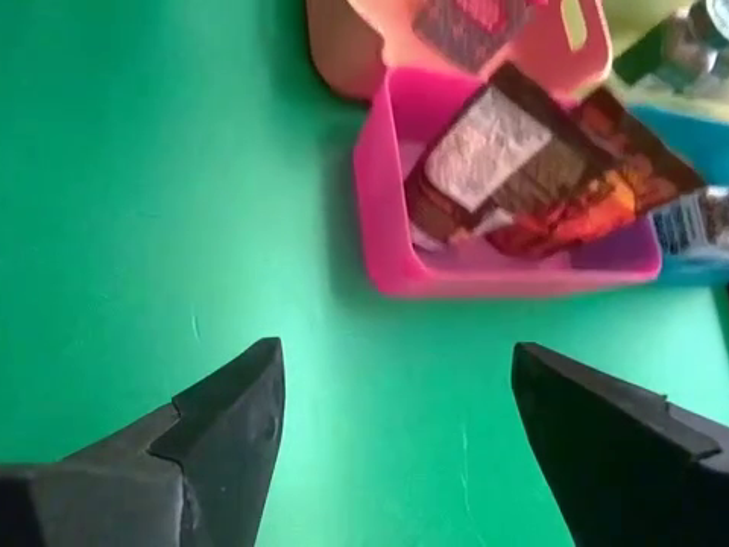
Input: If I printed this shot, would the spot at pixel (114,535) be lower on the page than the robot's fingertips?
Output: Yes.
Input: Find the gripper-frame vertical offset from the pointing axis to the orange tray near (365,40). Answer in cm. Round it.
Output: It's 8 centimeters up.
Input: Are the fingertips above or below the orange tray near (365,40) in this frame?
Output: The fingertips appear below the orange tray near (365,40) in the frame.
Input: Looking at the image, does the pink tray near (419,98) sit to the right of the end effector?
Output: yes
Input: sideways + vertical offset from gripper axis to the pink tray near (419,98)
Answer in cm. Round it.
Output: Move 2 centimeters right and 5 centimeters up.
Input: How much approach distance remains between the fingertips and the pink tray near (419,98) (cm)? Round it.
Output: 22 centimeters more.
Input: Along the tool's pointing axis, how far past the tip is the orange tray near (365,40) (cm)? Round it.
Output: 21 centimeters more.
